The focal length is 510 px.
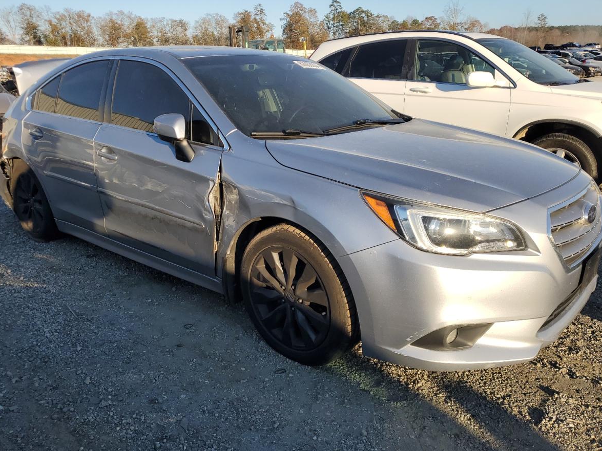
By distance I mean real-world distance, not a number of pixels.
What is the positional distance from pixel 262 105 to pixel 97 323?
1771mm

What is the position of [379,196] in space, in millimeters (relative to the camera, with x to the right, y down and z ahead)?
(363, -133, 2357)

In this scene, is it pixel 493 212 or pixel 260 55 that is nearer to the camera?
pixel 493 212

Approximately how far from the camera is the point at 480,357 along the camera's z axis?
2329mm

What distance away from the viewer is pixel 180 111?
3.20m

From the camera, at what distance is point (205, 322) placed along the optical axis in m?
3.30

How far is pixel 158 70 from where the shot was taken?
11.2 ft

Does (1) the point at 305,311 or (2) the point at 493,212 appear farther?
(1) the point at 305,311

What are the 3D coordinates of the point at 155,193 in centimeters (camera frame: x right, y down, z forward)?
(-94, -21, 324)

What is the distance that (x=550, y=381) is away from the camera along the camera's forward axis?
268cm

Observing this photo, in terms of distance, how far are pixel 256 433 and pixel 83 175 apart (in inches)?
95.9

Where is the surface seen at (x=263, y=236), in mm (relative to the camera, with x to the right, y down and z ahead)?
(-207, 59, 2760)

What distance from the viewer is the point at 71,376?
2713 mm

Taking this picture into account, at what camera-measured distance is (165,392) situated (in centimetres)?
260

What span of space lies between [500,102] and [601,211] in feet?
10.7

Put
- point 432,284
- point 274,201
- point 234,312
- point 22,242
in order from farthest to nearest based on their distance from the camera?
point 22,242 → point 234,312 → point 274,201 → point 432,284

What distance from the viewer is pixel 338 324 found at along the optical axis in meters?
2.53

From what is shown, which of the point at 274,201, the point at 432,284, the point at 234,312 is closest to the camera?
the point at 432,284

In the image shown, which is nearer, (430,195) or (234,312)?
(430,195)

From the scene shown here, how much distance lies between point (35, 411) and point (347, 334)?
5.15 ft

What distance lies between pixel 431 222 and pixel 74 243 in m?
3.62

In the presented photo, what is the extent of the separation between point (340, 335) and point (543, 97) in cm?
431

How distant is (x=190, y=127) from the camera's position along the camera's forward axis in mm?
3113
